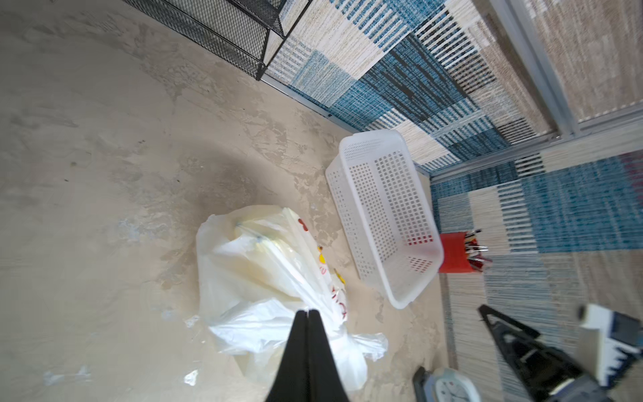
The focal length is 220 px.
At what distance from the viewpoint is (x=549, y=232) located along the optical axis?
24.86 inches

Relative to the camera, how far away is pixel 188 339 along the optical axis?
32.5 centimetres

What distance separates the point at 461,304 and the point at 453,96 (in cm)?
63.8

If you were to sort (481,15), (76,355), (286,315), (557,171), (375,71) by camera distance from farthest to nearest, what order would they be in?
1. (557,171)
2. (375,71)
3. (481,15)
4. (76,355)
5. (286,315)

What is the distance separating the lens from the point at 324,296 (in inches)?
10.51

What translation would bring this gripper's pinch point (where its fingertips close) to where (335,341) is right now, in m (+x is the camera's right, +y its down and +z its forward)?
(0.029, 0.114, 0.173)

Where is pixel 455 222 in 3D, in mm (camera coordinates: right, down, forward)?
(545, 95, 847)

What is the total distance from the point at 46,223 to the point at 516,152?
3.555 feet

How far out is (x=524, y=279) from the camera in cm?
65.2

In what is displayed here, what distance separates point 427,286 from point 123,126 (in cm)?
84.6

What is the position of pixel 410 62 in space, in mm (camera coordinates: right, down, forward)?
(222, -278, 500)

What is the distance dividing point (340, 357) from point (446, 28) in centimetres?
55.8

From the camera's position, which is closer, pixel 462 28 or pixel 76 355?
pixel 76 355

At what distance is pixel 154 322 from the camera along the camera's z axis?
12.13 inches

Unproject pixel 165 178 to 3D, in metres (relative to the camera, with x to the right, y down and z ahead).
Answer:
(-0.230, -0.026, 0.357)

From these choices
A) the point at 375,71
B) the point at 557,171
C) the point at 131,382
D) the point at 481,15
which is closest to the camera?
the point at 131,382

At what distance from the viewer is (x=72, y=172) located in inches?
11.61

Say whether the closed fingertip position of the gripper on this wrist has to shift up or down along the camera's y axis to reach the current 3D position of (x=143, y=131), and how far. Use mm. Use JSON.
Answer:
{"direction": "up", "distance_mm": 145}

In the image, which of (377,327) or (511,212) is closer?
(377,327)

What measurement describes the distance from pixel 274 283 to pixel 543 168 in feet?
2.857

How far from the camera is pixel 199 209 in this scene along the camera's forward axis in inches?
14.75

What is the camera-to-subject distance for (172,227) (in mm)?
347

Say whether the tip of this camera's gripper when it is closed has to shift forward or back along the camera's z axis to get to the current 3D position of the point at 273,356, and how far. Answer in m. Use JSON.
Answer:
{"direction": "forward", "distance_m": 0.137}

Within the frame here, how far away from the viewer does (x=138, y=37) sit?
38.2 centimetres

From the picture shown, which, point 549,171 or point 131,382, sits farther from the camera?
point 549,171

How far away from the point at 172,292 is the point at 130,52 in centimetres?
37.0

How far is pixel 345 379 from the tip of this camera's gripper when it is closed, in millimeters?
260
